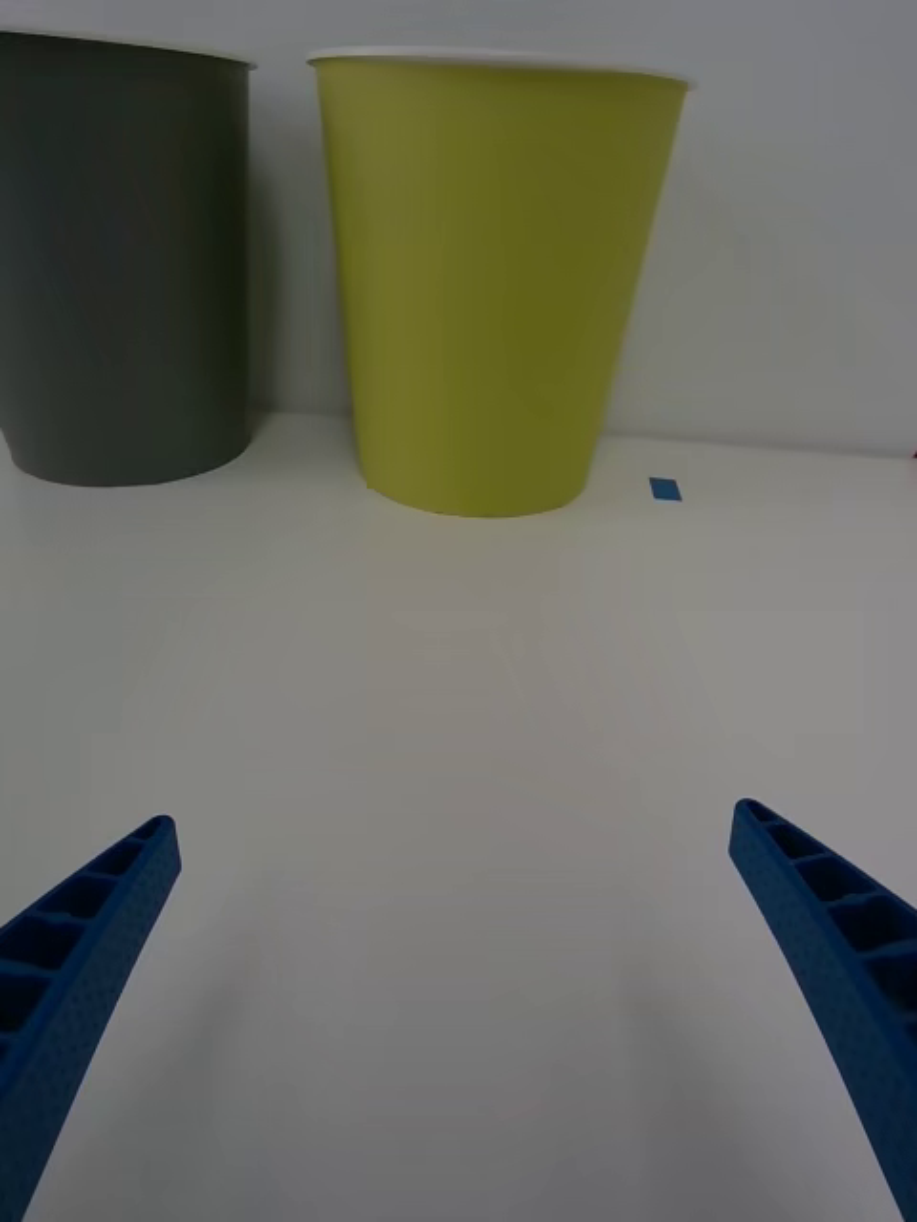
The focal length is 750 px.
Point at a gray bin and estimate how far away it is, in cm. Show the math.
Pixel: (125, 266)
Opposite edges: (126, 44), (126, 485)
Size in pixels = 485 - 44 = 441 px
Real size ≈ 22.8 cm
Depth = focal length × real size / size in pixels = 750 × 22.8 / 441 = 38.8 cm
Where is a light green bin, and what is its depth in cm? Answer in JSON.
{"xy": [486, 287], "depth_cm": 37.6}
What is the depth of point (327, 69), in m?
0.353
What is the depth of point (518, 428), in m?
0.427
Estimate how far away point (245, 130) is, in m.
0.431
